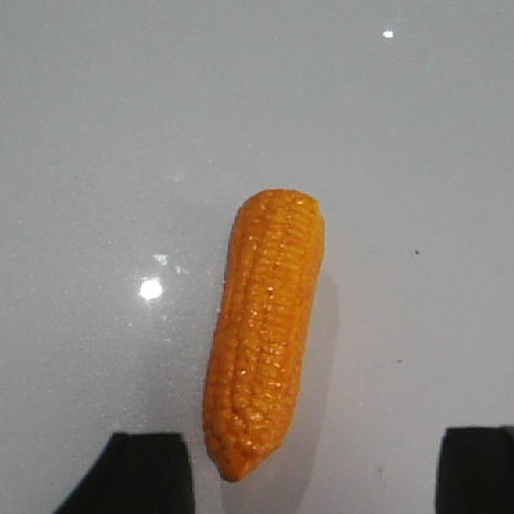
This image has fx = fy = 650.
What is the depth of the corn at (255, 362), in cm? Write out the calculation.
Physical span ≈ 13.0 cm
Edge pixels: (236, 480), (285, 190)
Span in pixels = √((285 − 236)² + (480 − 190)²) = 294 px
Depth = focal length × physical span ÷ span in pixels = 650 × 13.0 ÷ 294 = 28.7 cm
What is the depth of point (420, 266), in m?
0.335
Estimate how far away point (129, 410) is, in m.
0.289
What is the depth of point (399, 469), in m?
0.280
